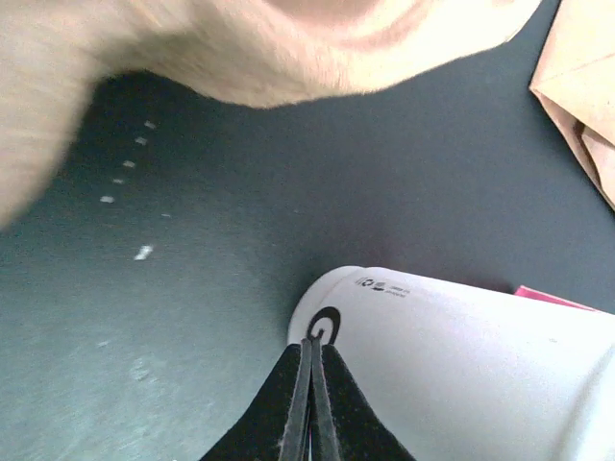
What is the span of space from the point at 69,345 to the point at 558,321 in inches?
5.45

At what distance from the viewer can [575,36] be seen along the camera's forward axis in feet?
0.783

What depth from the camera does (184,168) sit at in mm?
127

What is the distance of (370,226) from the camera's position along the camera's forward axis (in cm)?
17.9

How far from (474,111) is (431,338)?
0.155 metres

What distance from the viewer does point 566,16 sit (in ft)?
0.776

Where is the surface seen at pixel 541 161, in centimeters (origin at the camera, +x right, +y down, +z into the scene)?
(16.2, -4.9, 25.9)

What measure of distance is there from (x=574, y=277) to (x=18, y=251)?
38.5 cm

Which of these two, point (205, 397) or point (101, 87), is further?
point (205, 397)

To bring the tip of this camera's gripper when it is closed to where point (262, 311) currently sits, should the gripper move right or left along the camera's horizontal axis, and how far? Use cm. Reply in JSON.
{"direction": "left", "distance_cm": 1.9}

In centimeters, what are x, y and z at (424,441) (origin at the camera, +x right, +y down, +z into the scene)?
(2.7, 4.9, 8.7)

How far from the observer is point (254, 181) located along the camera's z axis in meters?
0.142

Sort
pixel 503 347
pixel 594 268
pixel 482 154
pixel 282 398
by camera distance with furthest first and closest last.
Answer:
pixel 594 268, pixel 482 154, pixel 503 347, pixel 282 398

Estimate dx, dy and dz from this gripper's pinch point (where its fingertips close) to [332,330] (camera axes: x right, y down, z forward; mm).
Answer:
(7, 1, 35)

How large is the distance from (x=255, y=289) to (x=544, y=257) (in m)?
0.245

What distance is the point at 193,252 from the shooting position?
133mm

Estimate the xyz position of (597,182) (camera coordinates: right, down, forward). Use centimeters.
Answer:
(23.8, -4.1, 30.8)

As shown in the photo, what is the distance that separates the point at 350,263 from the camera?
0.176 meters

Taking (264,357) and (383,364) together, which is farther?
(264,357)

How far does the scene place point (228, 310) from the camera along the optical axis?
14.5cm

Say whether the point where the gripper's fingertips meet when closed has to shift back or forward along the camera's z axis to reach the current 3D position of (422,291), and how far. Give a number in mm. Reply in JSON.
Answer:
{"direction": "forward", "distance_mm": 28}

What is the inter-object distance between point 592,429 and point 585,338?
0.020 m

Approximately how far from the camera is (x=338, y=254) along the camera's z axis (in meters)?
0.171

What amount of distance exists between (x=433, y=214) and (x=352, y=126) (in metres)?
0.073

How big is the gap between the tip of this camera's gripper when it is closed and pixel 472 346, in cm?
4.0

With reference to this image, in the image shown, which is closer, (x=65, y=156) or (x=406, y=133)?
(x=65, y=156)

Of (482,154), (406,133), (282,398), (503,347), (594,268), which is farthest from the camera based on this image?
(594,268)
